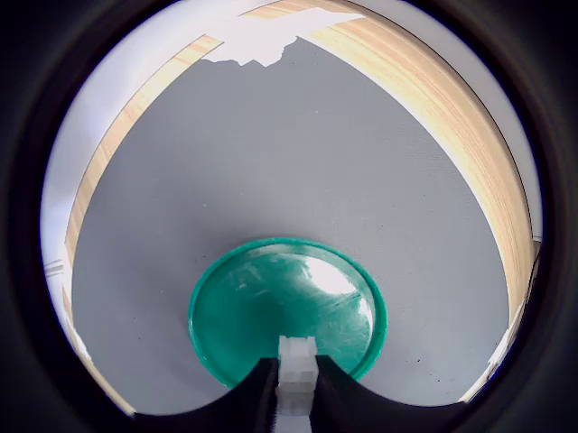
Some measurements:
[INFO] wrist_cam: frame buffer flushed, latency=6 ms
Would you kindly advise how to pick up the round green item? Grip it gently by its rim and keep it level as you lift.
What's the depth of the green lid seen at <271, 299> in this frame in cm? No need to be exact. ~10 centimetres
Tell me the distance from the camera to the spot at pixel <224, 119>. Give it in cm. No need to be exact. ~10 centimetres
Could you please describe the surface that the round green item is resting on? It is resting on a flat, plain grey surface.
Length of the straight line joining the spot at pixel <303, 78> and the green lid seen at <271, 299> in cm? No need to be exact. ~10 centimetres
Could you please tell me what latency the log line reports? 6 ms
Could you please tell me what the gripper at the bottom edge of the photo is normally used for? It is normally used for grasping and moving objects.
